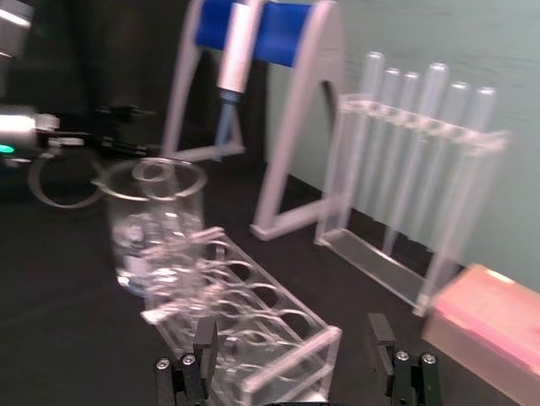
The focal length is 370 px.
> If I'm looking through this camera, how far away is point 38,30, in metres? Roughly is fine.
0.75 metres
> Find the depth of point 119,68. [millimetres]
889 millimetres
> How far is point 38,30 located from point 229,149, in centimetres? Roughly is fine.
47 centimetres
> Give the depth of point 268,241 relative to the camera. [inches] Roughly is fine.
19 inches
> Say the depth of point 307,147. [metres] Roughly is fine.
1.05 metres
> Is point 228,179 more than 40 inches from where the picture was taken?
No
